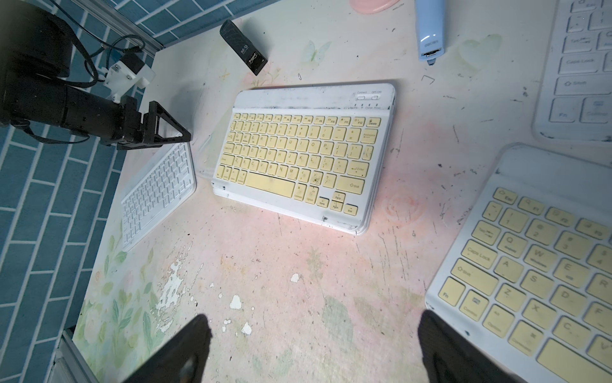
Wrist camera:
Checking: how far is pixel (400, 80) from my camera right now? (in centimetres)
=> 24.3cm.
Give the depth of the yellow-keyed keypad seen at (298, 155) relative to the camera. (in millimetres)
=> 269mm.
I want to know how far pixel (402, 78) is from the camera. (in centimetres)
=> 24.2cm.
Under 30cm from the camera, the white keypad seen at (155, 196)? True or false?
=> False.
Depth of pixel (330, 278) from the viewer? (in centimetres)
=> 23.7cm.
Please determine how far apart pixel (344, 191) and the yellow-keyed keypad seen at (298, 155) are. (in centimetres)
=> 7.7cm.
